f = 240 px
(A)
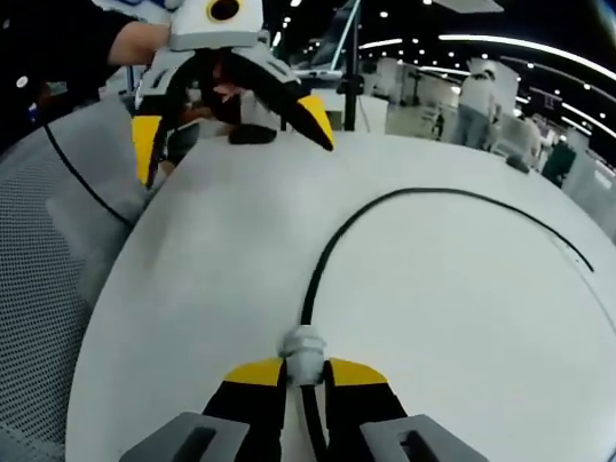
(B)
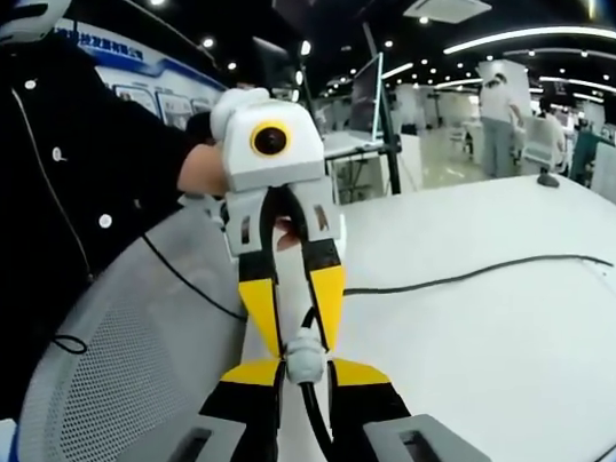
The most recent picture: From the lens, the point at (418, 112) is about 461.3 cm away.
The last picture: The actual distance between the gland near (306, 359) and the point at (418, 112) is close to 585.2 cm.
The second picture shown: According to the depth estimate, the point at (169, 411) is 15.2 cm from the camera.
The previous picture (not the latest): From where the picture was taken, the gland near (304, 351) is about 11.1 cm away.
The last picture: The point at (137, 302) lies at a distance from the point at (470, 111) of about 564.3 cm.
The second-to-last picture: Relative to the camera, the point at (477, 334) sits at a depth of 13.2 cm.
